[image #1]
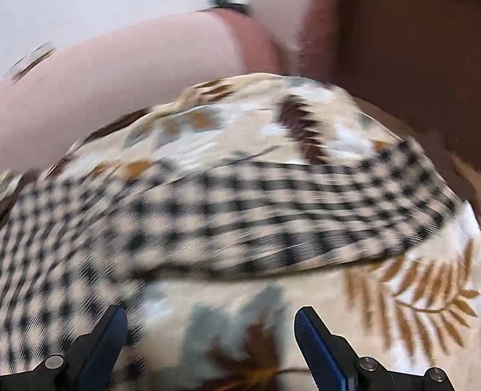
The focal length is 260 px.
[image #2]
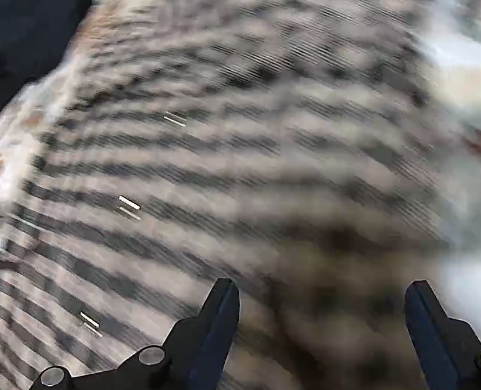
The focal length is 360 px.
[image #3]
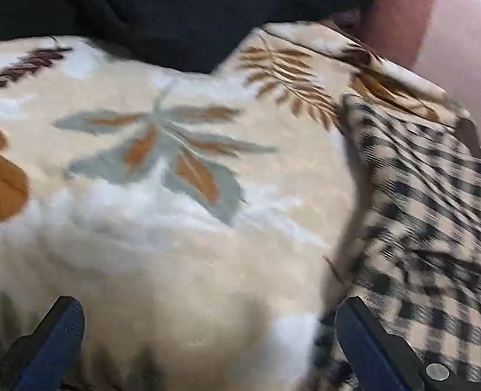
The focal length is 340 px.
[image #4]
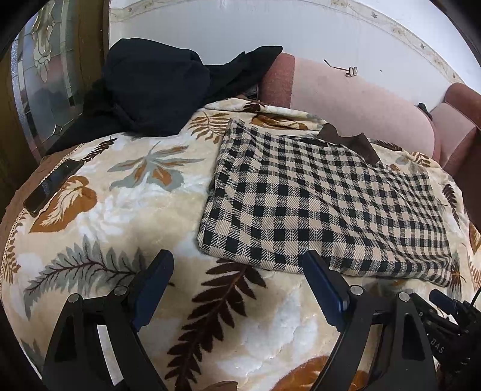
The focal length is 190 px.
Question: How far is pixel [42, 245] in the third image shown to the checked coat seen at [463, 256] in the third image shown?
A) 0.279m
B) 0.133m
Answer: A

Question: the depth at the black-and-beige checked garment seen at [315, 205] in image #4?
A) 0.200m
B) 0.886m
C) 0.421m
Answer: A

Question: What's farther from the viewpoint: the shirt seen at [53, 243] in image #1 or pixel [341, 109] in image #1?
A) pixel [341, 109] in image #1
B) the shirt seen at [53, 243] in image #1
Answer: A

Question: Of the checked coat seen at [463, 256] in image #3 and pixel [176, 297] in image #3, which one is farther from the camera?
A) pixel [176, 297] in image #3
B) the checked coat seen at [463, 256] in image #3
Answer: B

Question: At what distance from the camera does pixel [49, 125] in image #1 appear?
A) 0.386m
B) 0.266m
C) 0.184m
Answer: A

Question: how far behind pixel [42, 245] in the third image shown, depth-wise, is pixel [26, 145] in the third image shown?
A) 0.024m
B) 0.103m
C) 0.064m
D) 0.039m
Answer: D

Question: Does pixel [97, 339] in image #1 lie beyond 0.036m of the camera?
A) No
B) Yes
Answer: B

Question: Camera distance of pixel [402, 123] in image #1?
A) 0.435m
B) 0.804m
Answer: A

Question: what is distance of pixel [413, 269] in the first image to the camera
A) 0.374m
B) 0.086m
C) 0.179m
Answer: C

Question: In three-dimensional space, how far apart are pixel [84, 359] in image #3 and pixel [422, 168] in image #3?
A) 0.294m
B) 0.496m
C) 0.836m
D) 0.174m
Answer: A

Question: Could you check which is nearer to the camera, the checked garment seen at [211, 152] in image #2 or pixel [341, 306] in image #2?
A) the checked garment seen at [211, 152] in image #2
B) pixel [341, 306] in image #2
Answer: B

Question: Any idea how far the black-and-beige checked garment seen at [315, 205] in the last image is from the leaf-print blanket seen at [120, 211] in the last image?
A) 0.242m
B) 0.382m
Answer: A

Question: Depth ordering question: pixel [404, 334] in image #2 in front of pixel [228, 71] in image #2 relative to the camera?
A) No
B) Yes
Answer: B

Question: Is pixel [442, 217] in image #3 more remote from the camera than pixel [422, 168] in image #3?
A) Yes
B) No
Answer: B

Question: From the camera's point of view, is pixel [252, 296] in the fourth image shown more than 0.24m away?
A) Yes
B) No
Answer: B

